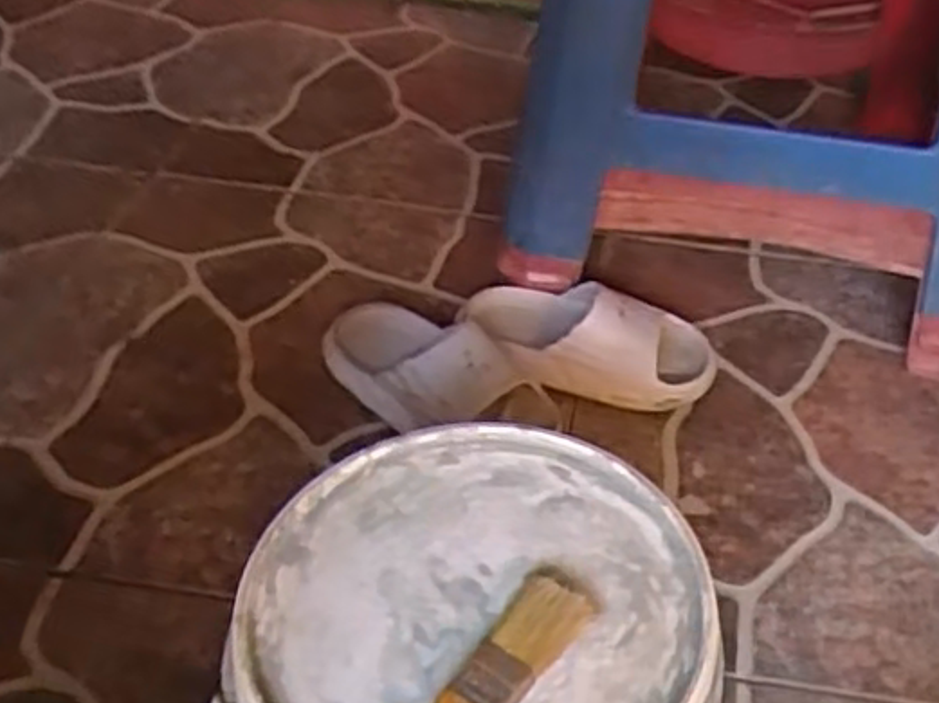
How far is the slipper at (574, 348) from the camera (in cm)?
75.4
